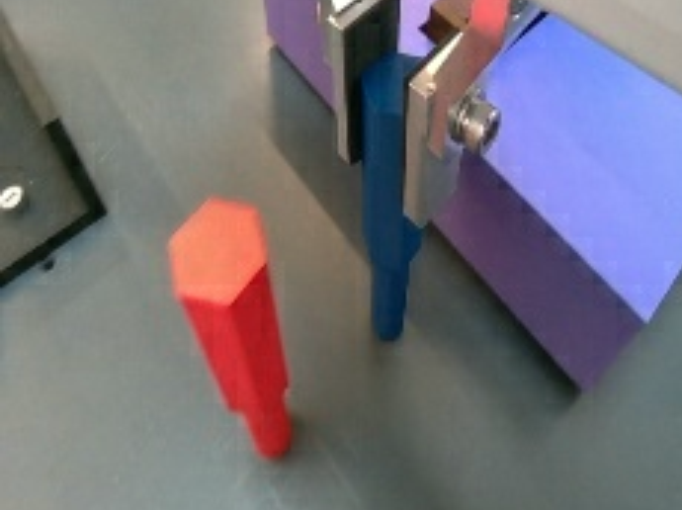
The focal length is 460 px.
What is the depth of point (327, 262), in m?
0.222
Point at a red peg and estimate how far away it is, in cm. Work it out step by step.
Pixel: (232, 324)
Endpoints: (195, 336), (277, 323)
Apparent size = √((277 − 195)² + (336 − 323)²) = 83 px
True size ≈ 2.0 cm
Distance = focal length × true size / apparent size = 460 × 2.0 / 83 = 11.1 cm
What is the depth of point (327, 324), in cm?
20.9
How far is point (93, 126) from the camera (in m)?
0.250
